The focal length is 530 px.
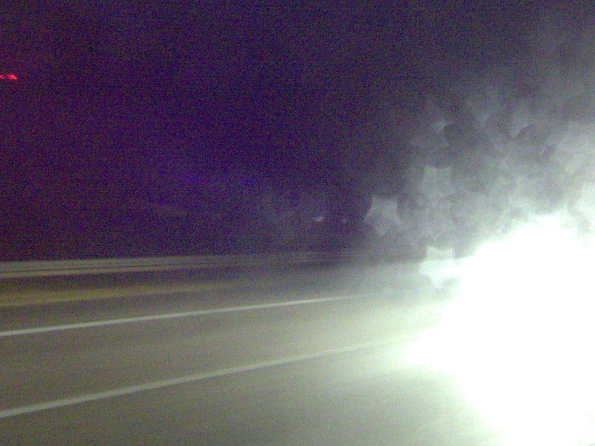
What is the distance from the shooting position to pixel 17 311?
1108 centimetres

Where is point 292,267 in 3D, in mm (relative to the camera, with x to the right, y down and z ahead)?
(-116, 1318, 16603)

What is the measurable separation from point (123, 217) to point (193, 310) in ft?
31.9

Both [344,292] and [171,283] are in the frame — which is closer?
[344,292]

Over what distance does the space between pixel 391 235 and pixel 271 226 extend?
22.4 ft

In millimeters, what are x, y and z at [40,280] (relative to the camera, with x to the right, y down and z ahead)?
(-6023, 1308, 13723)

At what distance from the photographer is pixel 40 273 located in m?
11.7

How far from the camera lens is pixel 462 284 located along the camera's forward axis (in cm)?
1310

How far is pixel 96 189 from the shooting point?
1964 cm

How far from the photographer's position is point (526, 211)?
91.3 feet

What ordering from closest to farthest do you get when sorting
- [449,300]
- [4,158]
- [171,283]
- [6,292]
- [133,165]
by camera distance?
[449,300] → [6,292] → [171,283] → [4,158] → [133,165]

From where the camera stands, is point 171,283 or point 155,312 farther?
point 171,283

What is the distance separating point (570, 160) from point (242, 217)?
23.0 m

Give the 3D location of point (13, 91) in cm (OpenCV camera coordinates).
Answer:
(-835, -378, 1728)

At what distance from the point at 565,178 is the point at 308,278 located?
2502 centimetres

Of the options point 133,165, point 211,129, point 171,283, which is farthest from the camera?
point 211,129

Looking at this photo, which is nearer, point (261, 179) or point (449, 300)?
point (449, 300)

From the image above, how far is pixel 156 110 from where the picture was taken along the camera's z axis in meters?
21.2

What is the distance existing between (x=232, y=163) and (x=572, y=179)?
916 inches

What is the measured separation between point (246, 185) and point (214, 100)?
392cm

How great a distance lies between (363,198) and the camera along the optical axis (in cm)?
2251

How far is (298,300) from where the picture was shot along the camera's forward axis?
1066cm

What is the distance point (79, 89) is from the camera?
19.9 meters
